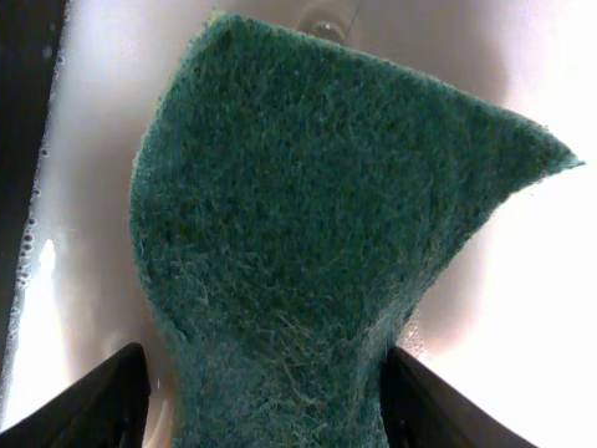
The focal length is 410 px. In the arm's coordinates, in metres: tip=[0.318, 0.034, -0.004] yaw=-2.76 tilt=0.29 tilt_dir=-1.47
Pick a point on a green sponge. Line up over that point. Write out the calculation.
Green sponge: at (327, 168)
Going straight down, the gripper lands at: (258, 367)
Offset right in the image ≈ 0.008 m
Offset up in the image ≈ 0.047 m
Image right, in the arm's axes = (cos(yaw), sin(yaw)) = (cos(-2.76), sin(-2.76)) = (-0.928, -0.372)
Image up, in the arm's axes = (-sin(yaw), cos(yaw)) = (0.372, -0.928)
Move = offset right × image right + offset up × image up = 0.008 × (-0.928, -0.372) + 0.047 × (0.372, -0.928) = (0.010, -0.047) m
Goal = tip + move = (0.318, 0.034) + (0.010, -0.047) = (0.328, -0.013) m
Distance to move = √(0.010² + (-0.047)²) = 0.048 m
Lined up before moving (within 0.02 m)? 0.048 ≥ 0.02, so no
